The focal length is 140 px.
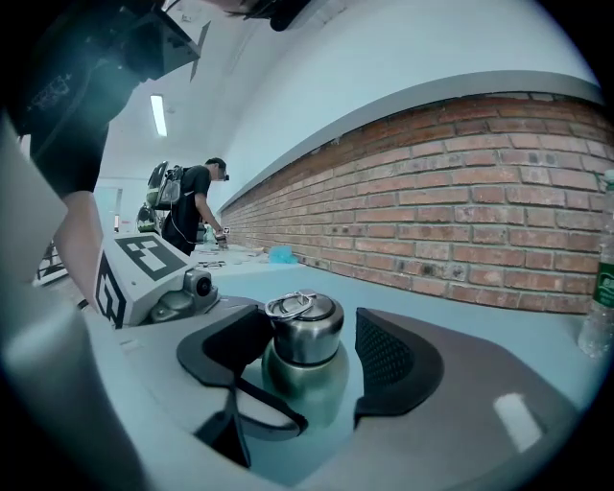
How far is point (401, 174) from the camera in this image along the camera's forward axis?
42.2cm

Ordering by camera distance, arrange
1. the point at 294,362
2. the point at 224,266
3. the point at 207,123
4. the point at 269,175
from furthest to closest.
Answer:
the point at 207,123
the point at 269,175
the point at 224,266
the point at 294,362

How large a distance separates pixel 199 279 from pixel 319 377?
0.403ft

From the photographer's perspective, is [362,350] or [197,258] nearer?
[362,350]

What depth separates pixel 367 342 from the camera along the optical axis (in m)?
0.068

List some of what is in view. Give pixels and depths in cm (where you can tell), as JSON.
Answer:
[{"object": "brick wall", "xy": [460, 211]}, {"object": "steel lid", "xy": [305, 331], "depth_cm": 6.7}]

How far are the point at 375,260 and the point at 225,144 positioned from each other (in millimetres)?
3971

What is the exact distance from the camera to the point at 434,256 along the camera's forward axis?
1.167ft

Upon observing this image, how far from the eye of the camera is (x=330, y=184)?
0.669 metres

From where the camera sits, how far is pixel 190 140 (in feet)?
7.855

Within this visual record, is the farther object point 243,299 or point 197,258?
point 197,258

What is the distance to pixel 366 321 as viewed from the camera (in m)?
0.071

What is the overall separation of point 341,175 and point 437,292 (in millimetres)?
593

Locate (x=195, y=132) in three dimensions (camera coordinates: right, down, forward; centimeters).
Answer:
(-243.4, -239.6, 219.4)

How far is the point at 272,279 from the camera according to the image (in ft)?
1.724

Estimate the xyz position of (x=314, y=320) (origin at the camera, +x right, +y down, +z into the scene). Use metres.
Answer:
(0.004, 0.041, 0.071)

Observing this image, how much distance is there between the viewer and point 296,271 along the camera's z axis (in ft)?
2.144

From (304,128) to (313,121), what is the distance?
0.064m
